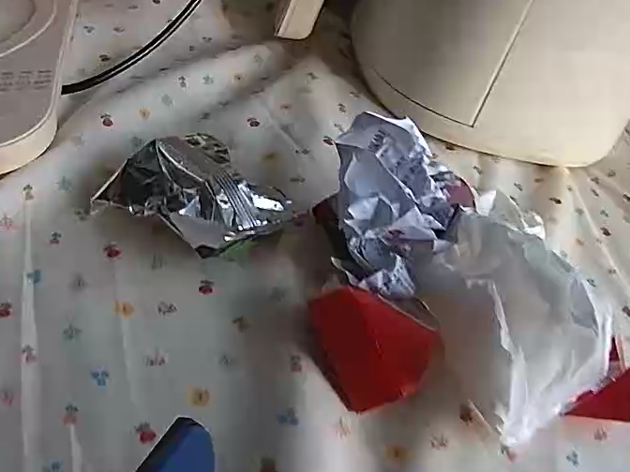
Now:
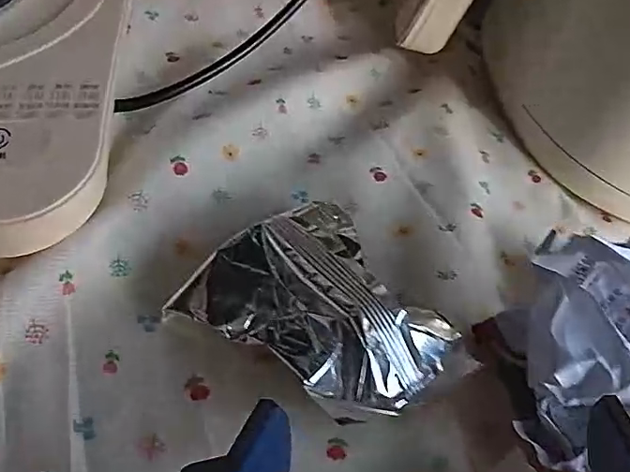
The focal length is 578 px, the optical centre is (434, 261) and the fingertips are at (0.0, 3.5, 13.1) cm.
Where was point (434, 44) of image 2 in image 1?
[301, 31]
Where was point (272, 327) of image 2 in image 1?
[161, 204]
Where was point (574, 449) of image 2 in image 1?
[373, 269]
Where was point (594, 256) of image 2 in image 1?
[382, 133]
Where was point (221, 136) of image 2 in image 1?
[138, 102]
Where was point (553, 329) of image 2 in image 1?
[346, 179]
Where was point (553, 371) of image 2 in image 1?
[347, 208]
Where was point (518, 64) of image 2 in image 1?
[372, 39]
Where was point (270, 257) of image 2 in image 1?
[161, 159]
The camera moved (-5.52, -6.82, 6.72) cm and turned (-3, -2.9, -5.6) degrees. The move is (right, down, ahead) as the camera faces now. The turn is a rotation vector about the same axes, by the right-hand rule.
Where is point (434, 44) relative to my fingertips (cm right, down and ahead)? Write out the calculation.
Match in image 1: (301, 31)
Lens distortion: too large to triangulate
Depth by eye ≈ 29.7 cm
Right of the camera ≈ 0.0 cm
Down from the camera ≈ -11.7 cm
From the fingertips = (right, down, depth) - fingertips = (0.0, -11.7, 29.7) - (0.0, 3.5, 13.1) = (0.0, -15.2, 16.6) cm
Between the fingers? no
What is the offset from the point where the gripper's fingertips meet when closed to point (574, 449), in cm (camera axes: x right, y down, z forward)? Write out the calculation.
Match in image 1: (373, 269)
Lens distortion: significant, but it mostly cancels in the depth
Corrected for the turn = (373, 269) rotated by (3, 2.9, 5.6) degrees = (403, 234)
Parallax in y = 234 - 449 = -215 px
Pixels from centre = 234 - 261 = -27 px
Depth = (focal length · move down - pixels from centre · move ahead) / parallax = (578 · (-6.82) - (-27) · 6.72) / (-215) = (-3941.96 - (-181.44)) / (-215) = -3760.52 / (-215) = 17.5 cm
Right of the camera ≈ 4.5 cm
Down from the camera ≈ 6.0 cm
From the fingertips = (right, down, depth) - fingertips = (4.5, 6.0, 17.5) - (0.0, 3.5, 13.1) = (4.5, 2.5, 4.4) cm
Between the fingers? no
